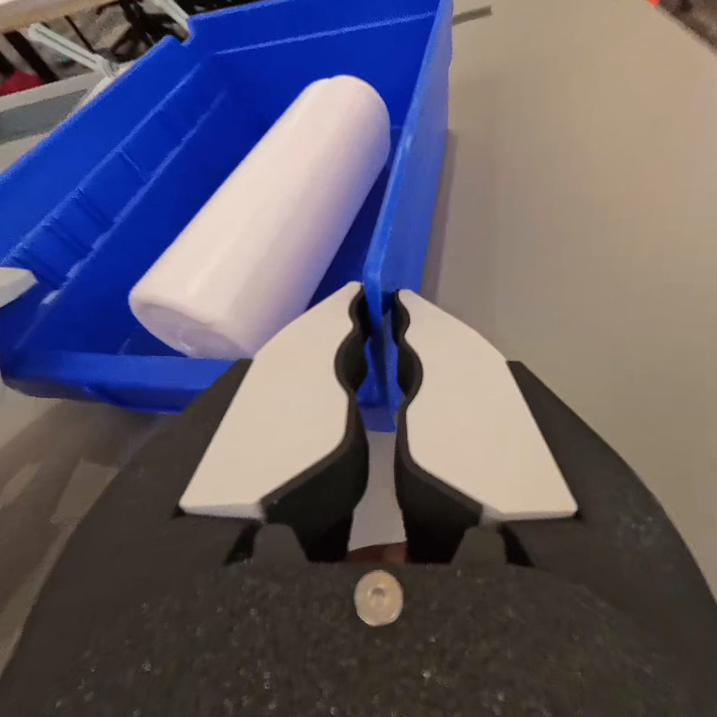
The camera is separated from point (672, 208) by 21.8 cm.
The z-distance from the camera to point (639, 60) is 29.2 cm.
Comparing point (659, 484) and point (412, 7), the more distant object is point (412, 7).
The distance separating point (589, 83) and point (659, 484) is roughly 31.8 cm.
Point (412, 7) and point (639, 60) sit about 20.3 cm from each other.
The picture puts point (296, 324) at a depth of 10.6 cm.
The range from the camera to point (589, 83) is 29.4 cm.
